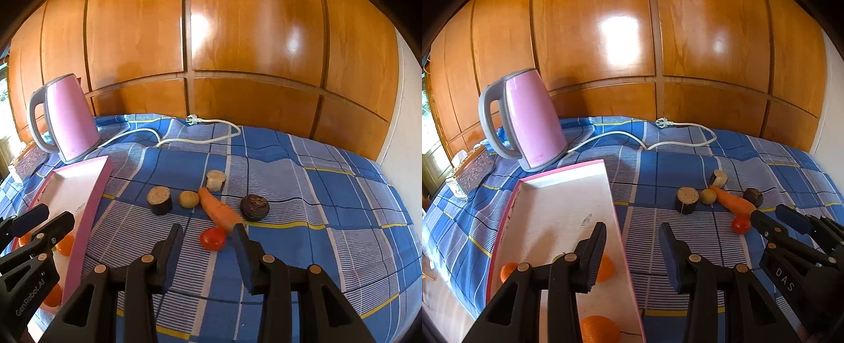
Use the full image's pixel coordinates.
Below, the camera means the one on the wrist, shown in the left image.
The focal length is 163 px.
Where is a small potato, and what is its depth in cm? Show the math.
Pixel: (188, 199)
Edges: (178, 199), (199, 199)
Size in the image = 199 - 178 = 21 px
True size ~ 3.1 cm
Distance = focal length * true size / size in the image = 163 * 3.1 / 21 = 24.1 cm
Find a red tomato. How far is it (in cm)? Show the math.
Pixel: (212, 238)
Edges: (199, 239), (226, 239)
Size in the image = 226 - 199 = 27 px
True size ~ 3.1 cm
Distance = focal length * true size / size in the image = 163 * 3.1 / 27 = 18.7 cm
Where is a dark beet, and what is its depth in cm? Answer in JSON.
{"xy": [254, 207], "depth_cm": 21.0}
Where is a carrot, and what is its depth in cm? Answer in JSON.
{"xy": [219, 211], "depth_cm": 20.4}
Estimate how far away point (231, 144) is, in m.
0.363
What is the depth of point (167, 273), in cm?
7.1
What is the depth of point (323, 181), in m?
0.275
